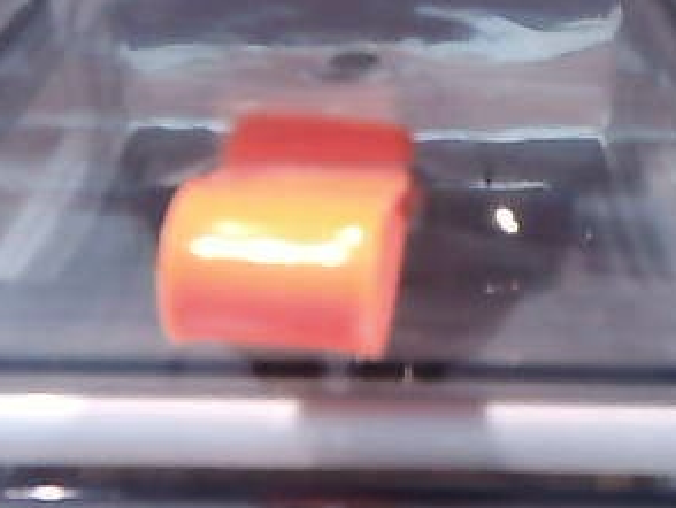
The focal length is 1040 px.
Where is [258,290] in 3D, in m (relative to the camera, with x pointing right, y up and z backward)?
(-0.006, -0.003, -0.073)

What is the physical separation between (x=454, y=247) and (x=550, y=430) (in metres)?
0.020

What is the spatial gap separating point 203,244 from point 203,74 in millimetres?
17

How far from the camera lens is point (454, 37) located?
82 mm

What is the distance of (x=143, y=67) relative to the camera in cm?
8.4

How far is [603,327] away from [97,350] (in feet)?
0.150

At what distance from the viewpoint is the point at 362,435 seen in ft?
0.315

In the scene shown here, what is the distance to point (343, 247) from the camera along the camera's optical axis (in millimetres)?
73

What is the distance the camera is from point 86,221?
90mm

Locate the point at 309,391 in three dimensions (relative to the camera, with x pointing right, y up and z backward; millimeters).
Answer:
(-3, -13, -96)

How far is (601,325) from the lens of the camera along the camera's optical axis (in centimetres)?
9.4

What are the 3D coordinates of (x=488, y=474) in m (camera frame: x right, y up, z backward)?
(0.015, -0.021, -0.099)

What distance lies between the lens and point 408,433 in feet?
0.314

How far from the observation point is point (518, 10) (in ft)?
0.264

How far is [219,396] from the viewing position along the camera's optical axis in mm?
96

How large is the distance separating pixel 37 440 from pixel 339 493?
0.028 metres

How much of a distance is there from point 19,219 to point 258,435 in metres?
0.028

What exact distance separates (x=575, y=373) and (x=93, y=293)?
44mm
